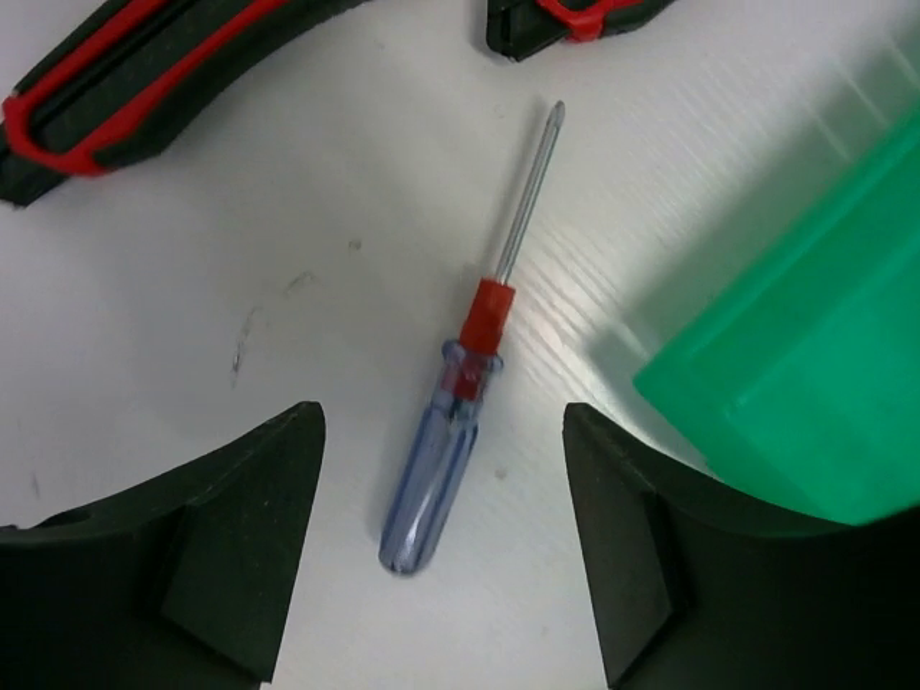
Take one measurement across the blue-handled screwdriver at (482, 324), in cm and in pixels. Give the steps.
True size ≈ 16.1 cm
Opposite edges: (400, 574), (556, 104)
Size in pixels = √((556 - 400)² + (574 - 104)²) = 495 px
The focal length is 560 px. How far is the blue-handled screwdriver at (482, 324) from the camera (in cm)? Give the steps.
Distance = focal length · true size / size in pixels = 560 · 16.1 / 495 = 18.2 cm
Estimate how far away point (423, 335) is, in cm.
18.5
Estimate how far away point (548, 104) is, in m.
0.173
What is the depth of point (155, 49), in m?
0.149
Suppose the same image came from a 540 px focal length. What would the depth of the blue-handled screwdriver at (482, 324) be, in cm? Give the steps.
Distance = focal length · true size / size in pixels = 540 · 16.1 / 495 = 17.6 cm
